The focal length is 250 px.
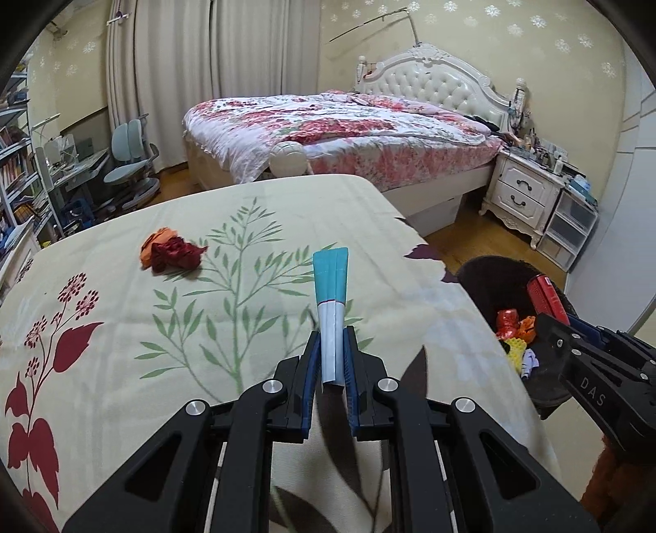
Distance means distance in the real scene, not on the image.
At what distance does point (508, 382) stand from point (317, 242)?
0.226 meters

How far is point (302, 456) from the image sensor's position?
11.7cm

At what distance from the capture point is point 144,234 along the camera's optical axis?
0.273 metres

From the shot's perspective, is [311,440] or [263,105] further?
[263,105]

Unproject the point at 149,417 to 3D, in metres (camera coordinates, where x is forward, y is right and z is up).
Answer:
(0.118, -0.122, -0.096)

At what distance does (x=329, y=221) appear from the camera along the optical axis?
292 mm

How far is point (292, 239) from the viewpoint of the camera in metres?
0.263

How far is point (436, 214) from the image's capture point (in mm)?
1328

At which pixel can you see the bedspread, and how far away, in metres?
(246,294), 0.203 metres

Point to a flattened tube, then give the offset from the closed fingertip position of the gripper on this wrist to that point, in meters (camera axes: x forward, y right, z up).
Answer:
(331, 303), offset (0.000, 0.001, 0.021)

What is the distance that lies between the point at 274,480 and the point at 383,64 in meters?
3.116

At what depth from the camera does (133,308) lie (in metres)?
0.183

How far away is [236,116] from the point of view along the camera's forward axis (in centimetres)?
101.2

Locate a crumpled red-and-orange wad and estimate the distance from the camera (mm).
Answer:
(169, 252), 213 mm

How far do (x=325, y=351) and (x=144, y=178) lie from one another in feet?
8.974

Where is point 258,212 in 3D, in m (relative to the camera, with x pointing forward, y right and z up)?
(0.304, -0.091, 0.080)

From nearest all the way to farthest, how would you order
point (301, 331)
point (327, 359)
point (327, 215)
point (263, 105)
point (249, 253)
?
1. point (327, 359)
2. point (301, 331)
3. point (249, 253)
4. point (327, 215)
5. point (263, 105)

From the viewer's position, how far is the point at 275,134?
60.6cm

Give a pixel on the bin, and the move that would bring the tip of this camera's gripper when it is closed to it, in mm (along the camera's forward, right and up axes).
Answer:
[483,271], offset (242, 262, 43)

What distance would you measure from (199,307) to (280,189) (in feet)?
0.755

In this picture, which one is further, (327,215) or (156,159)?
(156,159)

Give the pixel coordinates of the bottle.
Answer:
(546, 293)
